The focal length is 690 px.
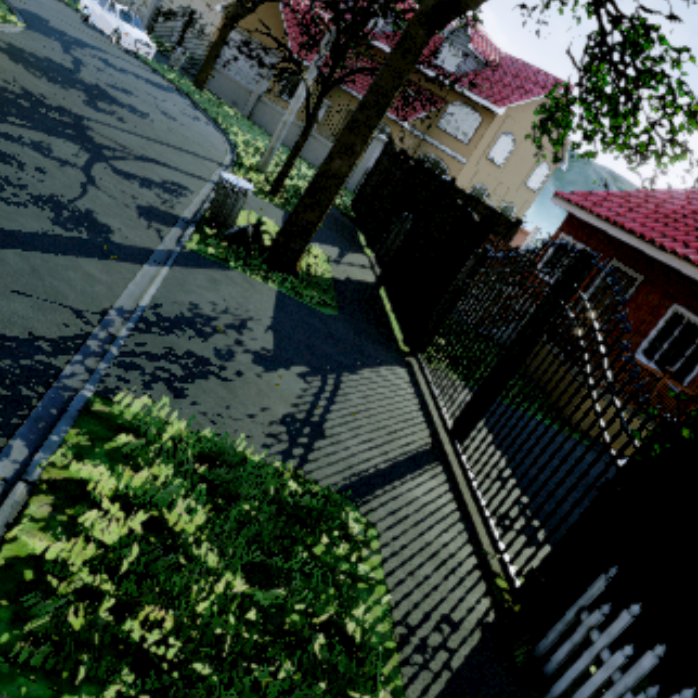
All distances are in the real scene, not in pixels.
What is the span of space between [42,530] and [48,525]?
6cm

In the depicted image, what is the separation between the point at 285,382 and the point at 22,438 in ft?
11.8

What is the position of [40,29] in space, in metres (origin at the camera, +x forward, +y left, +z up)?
(22.39, 9.95, 10.17)

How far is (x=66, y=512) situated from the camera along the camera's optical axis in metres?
4.49

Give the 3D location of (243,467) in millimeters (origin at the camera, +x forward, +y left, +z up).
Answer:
(6024, 937, -1057)

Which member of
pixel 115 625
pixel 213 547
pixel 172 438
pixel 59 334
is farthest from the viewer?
pixel 59 334

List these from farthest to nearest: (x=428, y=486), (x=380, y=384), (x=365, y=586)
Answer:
(x=380, y=384) → (x=428, y=486) → (x=365, y=586)

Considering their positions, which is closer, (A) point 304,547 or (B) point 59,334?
(A) point 304,547

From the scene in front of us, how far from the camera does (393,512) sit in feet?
22.0

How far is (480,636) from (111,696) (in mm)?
3239

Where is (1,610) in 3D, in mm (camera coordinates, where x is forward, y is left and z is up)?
(3606, 1883, -1418)

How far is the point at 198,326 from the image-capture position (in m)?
8.34

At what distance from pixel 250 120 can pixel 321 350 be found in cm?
2531

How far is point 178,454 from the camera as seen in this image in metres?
5.54

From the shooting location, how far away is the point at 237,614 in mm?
4317

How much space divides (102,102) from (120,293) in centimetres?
1129

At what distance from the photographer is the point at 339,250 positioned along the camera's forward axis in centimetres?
1675

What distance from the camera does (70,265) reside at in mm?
7935

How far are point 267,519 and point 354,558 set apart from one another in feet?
2.62

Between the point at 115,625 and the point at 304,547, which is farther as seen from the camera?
the point at 304,547

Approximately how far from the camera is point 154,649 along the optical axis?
3.80m

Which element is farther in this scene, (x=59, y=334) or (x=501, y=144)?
(x=501, y=144)

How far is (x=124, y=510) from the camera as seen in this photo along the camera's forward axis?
15.7 ft
